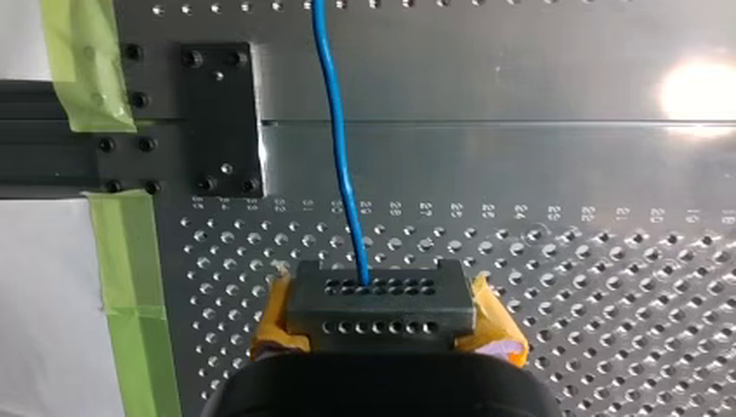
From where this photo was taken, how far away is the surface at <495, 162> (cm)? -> Approximately 33 cm.
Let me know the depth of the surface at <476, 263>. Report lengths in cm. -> Approximately 35 cm.
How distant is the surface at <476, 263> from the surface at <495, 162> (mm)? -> Approximately 68 mm.
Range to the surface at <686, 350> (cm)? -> Approximately 34 cm.
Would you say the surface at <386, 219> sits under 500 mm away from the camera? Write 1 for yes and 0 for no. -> 1
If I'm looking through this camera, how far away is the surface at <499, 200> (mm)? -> Approximately 333 mm.
